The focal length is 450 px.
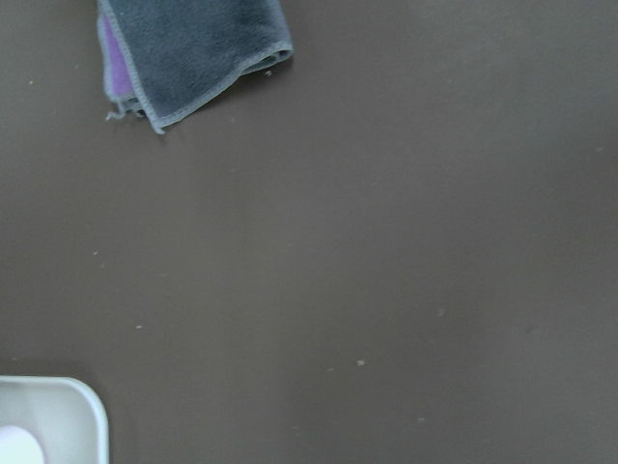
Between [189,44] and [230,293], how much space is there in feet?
0.532

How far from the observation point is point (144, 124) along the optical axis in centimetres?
30.6

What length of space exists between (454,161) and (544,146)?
47 millimetres

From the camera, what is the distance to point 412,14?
10.34 inches

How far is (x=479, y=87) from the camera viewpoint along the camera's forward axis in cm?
25.2

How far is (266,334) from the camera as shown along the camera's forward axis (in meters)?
0.281

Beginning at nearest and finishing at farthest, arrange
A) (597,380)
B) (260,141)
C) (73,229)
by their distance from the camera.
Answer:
(597,380) < (260,141) < (73,229)

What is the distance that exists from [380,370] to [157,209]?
0.585 feet

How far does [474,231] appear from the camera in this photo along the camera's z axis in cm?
25.1

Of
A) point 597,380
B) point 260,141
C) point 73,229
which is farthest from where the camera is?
point 73,229

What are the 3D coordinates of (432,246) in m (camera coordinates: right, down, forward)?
(0.070, 0.009, 0.257)

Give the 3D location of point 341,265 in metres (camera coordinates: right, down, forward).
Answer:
(0.019, 0.021, 0.270)

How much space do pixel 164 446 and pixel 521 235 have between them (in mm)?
260

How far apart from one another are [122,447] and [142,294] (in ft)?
0.346

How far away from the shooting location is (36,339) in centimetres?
32.5

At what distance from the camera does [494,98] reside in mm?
250

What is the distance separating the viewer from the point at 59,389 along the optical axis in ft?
1.042

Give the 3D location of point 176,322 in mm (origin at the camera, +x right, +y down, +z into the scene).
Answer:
(-89, 61, 296)

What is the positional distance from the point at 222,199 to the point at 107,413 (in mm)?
169

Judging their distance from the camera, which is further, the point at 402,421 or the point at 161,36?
the point at 161,36

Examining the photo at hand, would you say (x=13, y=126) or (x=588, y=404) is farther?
(x=13, y=126)

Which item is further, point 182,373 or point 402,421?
point 182,373

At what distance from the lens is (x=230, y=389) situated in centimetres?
28.6
